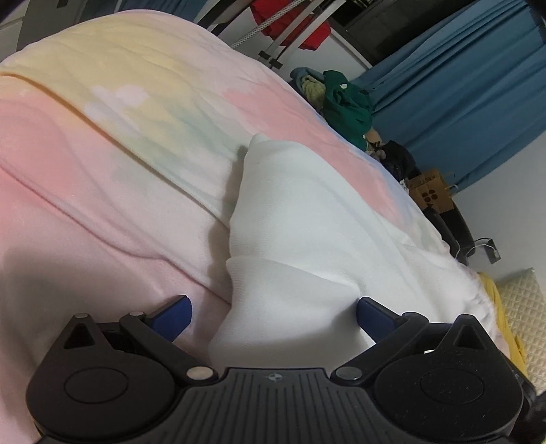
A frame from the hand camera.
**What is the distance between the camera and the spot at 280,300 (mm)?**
About 120 mm from the camera.

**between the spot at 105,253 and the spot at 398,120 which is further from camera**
Probably the spot at 398,120.

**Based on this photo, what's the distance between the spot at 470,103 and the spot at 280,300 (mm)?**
Looks like 1971 mm.

